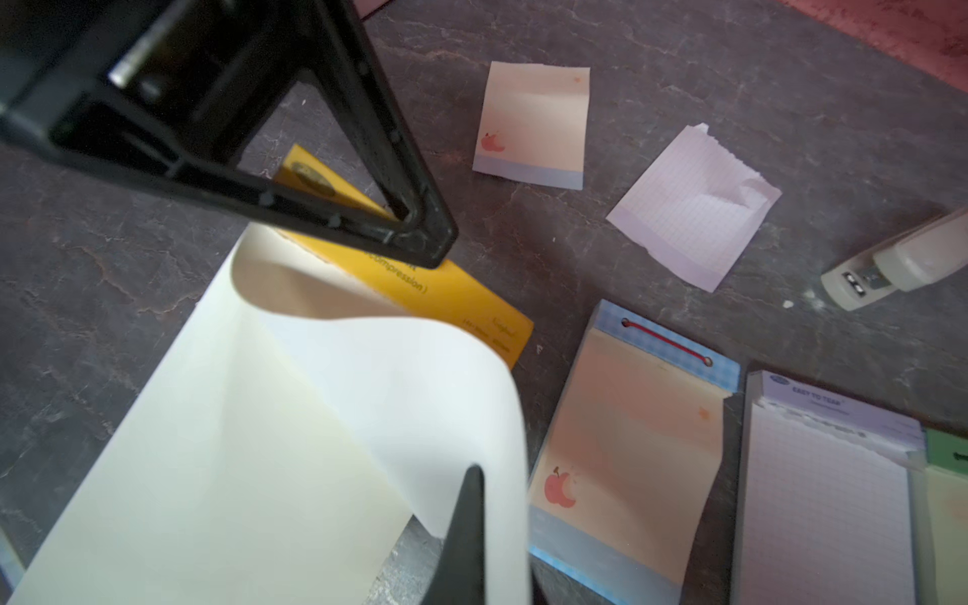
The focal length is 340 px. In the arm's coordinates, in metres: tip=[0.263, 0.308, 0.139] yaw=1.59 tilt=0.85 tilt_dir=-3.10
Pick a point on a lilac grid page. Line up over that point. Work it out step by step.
Lilac grid page: at (828, 509)
Going straight down, the gripper lands at: (484, 464)
Gap right in the image ≈ 0.199 m
Gap up in the image ≈ -0.021 m
Image right, in the arm's axes = (cos(yaw), sin(yaw)) = (cos(1.59), sin(1.59)) = (-0.019, 1.000)
Image up, in the arm's axes = (-sin(yaw), cos(yaw)) = (-1.000, -0.019)
Move = gap right * image right + gap up * image up = 0.199 * (-0.019, 1.000) + (-0.021) * (-1.000, -0.019) = (0.017, 0.199) m
Target = tip + move = (0.263, 0.308) + (0.017, 0.199) = (0.280, 0.507) m
Distance to move = sqrt(0.017^2 + 0.199^2) = 0.200 m
Lined up to begin with (within 0.02 m)? 0.200 >= 0.02, so no
